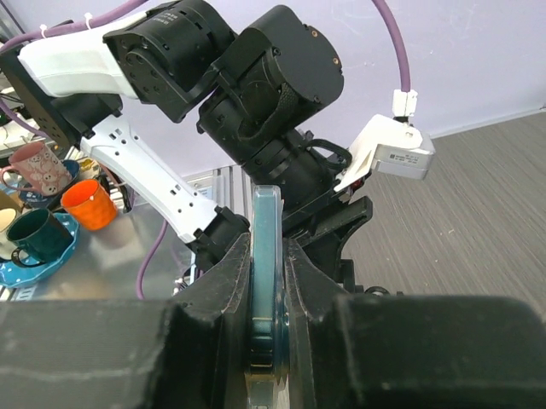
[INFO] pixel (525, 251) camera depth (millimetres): 500
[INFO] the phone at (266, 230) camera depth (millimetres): 116
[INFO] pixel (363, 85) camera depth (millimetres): 695
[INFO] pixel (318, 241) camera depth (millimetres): 297
